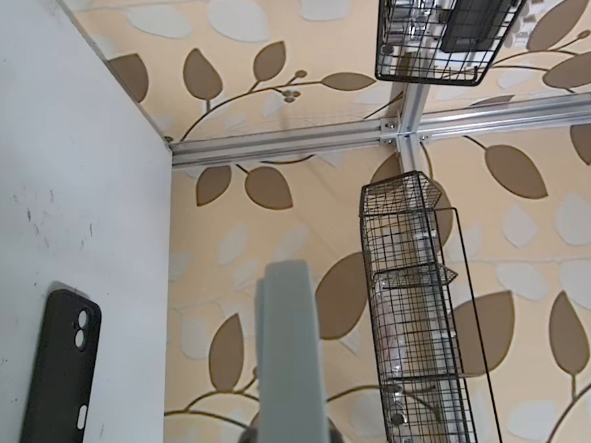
depth of the spot at (343, 221)
Measure in millimetres. No need to be exact.

767 mm

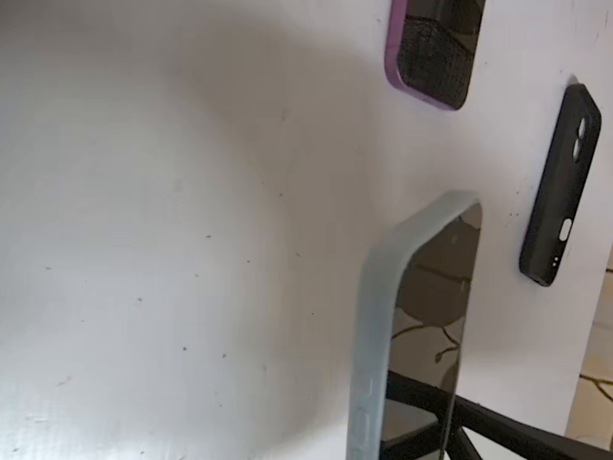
depth of the spot at (125, 435)
Measure in millimetres. No need to be exact.

173 mm

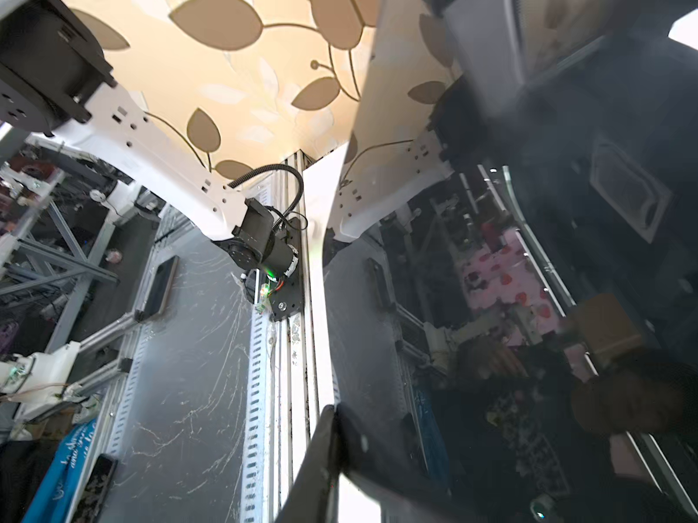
depth of the spot at (117, 85)
Measure in millimetres. No need to be exact.

302 mm

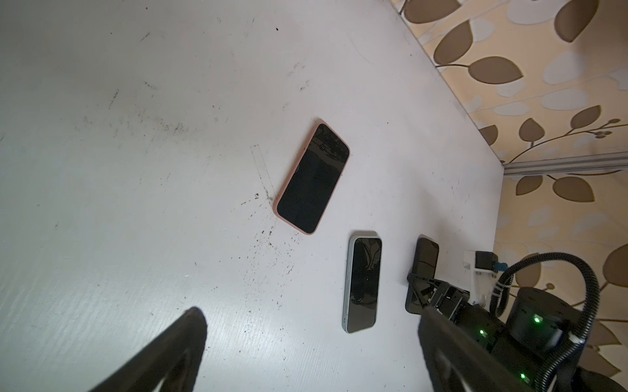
depth of the spot at (129, 176)
Measure in millimetres. No need to be exact.

213 mm

